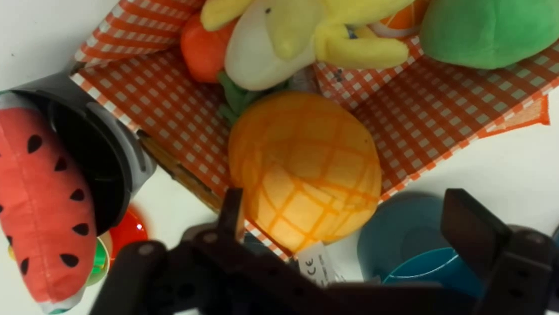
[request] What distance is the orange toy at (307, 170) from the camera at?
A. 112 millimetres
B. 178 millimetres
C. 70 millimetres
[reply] B. 178 millimetres
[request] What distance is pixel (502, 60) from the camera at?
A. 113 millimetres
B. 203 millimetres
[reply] B. 203 millimetres
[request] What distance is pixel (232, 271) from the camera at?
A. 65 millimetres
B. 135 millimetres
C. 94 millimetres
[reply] C. 94 millimetres
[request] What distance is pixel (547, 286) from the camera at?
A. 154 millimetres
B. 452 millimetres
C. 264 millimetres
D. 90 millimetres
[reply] D. 90 millimetres
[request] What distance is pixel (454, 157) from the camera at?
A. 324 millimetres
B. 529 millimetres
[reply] A. 324 millimetres
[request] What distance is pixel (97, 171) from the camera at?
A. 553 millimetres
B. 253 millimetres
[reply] B. 253 millimetres
